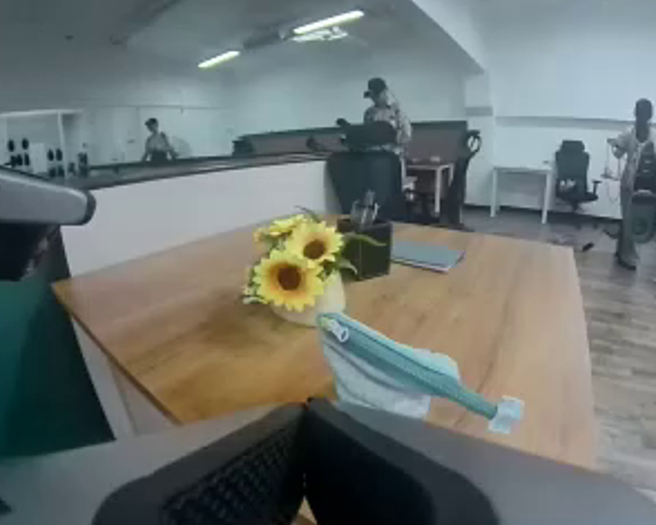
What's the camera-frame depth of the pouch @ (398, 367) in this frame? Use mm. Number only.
272

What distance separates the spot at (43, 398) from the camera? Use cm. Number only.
69.3

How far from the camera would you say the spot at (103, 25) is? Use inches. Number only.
134.2

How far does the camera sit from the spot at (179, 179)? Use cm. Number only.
94.1

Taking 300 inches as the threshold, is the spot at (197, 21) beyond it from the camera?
No

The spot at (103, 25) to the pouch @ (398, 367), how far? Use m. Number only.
5.509

